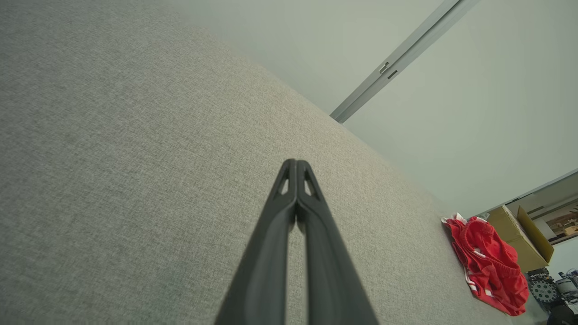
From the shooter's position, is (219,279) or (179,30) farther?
(179,30)

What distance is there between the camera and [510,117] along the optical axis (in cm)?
67.8

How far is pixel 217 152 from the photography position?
20.7 cm

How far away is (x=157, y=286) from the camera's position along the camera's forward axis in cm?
13.0

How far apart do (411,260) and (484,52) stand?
2.074 feet

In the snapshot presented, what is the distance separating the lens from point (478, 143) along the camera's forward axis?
2.463 ft

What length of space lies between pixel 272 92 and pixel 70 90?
237mm

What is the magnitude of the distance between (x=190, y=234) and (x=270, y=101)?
0.717 ft

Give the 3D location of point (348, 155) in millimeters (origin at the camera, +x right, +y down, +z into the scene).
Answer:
(100, 2, 369)

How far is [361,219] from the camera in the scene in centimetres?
28.1

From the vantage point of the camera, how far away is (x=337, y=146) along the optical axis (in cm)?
36.8

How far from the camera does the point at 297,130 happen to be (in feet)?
1.041

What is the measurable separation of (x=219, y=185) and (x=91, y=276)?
0.098 meters

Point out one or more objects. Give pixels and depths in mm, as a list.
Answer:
- cardboard box [519,237]: 854 mm
- garment [490,264]: 356 mm

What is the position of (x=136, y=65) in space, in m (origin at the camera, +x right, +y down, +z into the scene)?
(-0.149, -0.087, 0.209)

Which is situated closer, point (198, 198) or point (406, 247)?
point (198, 198)

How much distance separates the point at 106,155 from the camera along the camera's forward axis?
0.149m

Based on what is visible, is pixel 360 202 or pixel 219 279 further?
pixel 360 202
